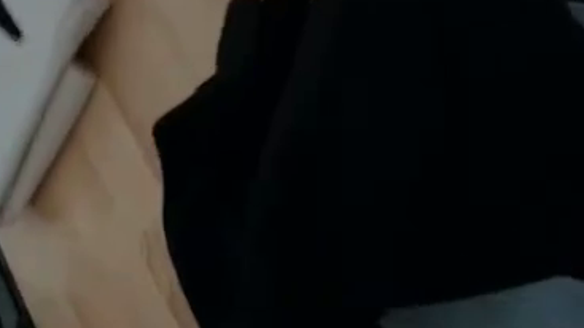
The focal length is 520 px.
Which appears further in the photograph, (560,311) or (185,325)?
(185,325)

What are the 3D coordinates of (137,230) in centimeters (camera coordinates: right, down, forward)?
(-11.2, 4.8, 36.0)

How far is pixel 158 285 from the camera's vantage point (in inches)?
13.68

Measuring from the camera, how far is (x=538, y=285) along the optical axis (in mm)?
233

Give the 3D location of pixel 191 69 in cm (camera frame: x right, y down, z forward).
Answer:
(-6.7, -6.2, 34.0)

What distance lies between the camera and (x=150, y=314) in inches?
13.77

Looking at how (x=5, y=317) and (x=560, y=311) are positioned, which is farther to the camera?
(x=5, y=317)

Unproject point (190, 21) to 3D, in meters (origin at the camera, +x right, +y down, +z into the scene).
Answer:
(-0.068, -0.093, 0.343)

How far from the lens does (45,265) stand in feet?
1.358

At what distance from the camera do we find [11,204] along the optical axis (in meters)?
0.405

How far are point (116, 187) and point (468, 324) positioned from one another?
0.256 meters

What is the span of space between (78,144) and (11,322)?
17.3 cm

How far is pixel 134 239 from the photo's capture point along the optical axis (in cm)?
36.1

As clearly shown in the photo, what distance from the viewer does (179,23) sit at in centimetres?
34.8

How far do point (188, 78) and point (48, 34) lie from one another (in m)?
0.115

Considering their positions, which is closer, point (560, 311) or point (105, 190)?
point (560, 311)

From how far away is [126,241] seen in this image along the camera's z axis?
36.5cm

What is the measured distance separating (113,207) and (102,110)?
0.075m

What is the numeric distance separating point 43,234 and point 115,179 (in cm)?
10.4

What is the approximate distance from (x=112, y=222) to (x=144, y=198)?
0.126ft

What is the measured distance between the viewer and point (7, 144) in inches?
15.18
